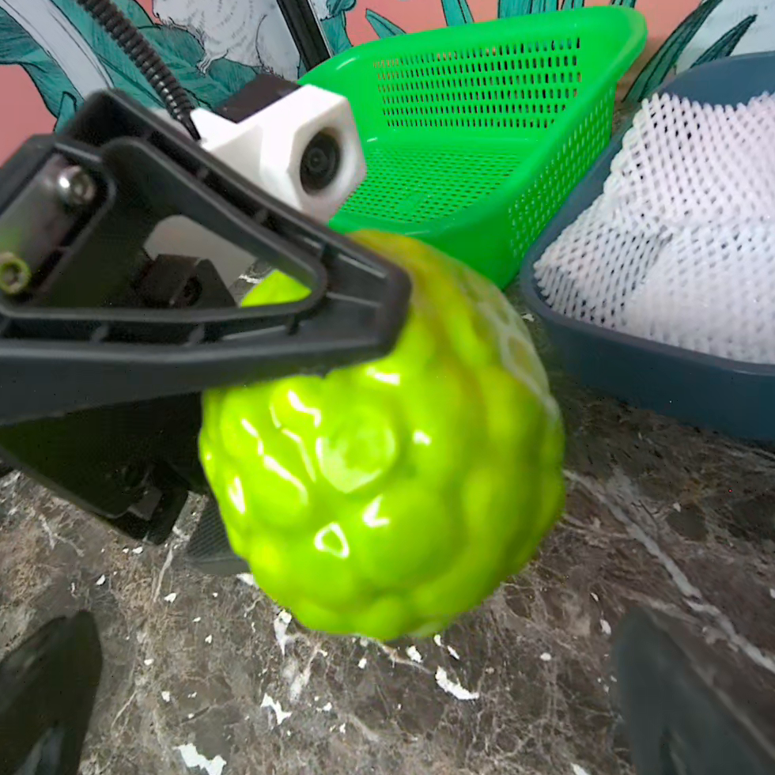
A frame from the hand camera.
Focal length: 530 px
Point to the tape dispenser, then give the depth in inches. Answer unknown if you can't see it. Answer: unknown
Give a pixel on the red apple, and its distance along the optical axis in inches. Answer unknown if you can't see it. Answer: unknown
